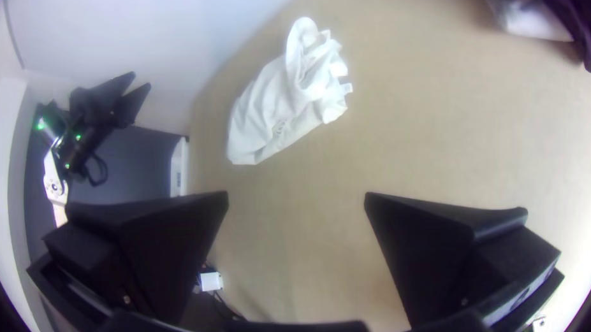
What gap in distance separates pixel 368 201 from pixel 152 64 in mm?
1034

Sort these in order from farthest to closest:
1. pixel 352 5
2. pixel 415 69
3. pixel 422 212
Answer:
1. pixel 352 5
2. pixel 415 69
3. pixel 422 212

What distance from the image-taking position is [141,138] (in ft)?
4.779

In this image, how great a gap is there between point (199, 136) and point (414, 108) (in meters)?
0.742

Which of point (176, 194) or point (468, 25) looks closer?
point (468, 25)

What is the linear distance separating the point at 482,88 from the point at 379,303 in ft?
0.931

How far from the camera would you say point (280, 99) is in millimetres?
342

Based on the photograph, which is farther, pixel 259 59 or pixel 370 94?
pixel 259 59

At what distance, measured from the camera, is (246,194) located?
47.0 centimetres

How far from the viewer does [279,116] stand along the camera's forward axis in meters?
0.350

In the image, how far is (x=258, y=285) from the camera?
41.7 centimetres

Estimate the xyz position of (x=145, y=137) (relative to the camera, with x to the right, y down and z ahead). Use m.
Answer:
(-1.241, -0.201, 1.485)

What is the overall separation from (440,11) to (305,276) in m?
0.443

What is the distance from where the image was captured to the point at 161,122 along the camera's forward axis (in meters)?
1.395

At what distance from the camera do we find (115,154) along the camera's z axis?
128.1 cm

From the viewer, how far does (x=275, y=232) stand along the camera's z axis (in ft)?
1.269

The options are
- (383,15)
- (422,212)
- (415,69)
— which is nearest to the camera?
(422,212)

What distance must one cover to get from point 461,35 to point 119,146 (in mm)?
1961

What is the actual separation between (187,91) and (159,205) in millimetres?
1150

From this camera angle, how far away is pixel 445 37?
0.186 meters

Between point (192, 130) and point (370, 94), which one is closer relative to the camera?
point (370, 94)

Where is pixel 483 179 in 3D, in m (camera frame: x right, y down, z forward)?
(0.190, 0.020, 0.161)

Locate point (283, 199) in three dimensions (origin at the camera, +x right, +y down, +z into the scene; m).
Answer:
(-0.021, 0.058, 0.380)
